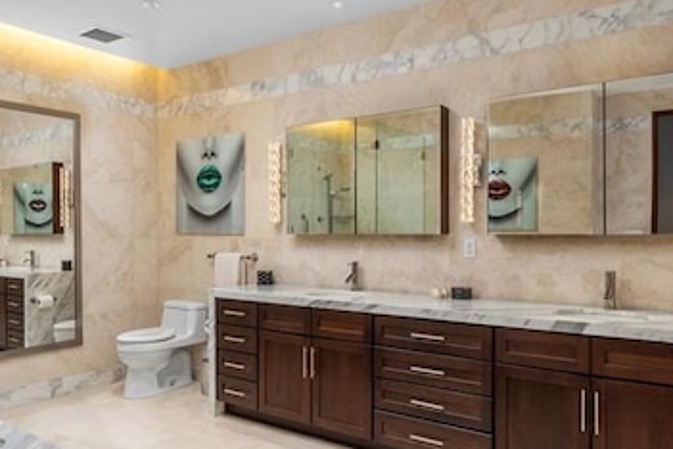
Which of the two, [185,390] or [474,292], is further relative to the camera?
[185,390]

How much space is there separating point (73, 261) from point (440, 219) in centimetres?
301

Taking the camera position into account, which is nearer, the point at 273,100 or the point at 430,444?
the point at 430,444

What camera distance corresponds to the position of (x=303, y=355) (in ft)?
11.6

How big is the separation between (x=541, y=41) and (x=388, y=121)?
1.05 m

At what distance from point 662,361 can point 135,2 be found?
3682 millimetres

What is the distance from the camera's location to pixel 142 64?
16.9ft

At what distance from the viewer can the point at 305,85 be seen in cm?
434

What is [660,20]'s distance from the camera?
10.1 ft

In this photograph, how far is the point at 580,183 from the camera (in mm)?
3176

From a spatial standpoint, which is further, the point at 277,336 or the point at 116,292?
the point at 116,292

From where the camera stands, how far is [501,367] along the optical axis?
2.81 meters

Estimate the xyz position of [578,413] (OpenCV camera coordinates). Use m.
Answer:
(1.12, 0.89, 2.60)

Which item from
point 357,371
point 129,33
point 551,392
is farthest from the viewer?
point 129,33

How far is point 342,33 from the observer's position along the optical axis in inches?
164

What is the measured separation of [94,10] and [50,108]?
1.01 meters

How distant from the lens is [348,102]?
13.6ft

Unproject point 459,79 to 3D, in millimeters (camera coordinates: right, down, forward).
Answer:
(777, -919, 3667)

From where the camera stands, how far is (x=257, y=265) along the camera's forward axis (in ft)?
14.9

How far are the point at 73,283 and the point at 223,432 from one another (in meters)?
1.92

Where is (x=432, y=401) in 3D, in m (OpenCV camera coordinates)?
(0.52, 0.98, 3.01)

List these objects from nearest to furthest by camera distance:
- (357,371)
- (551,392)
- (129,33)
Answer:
(551,392), (357,371), (129,33)

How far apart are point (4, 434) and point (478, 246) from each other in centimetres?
273
